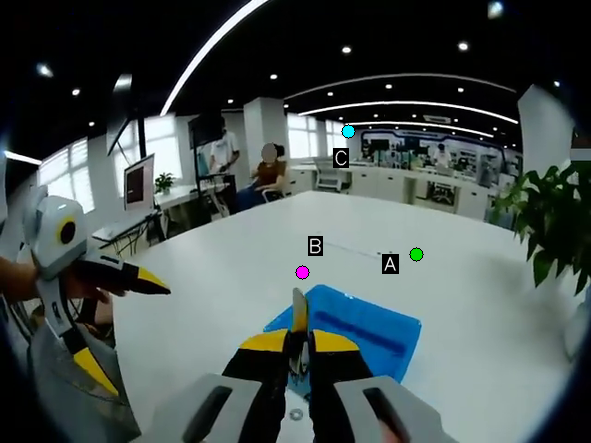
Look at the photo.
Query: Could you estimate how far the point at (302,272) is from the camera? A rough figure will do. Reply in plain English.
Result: The point at (302,272) sits about 0.41 metres away.
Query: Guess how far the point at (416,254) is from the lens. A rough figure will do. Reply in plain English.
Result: 0.44 metres.
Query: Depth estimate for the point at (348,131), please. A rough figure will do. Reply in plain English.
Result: Somewhere near 4.73 metres.
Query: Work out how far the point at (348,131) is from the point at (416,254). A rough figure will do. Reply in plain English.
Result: My estimate is 5.28 metres.
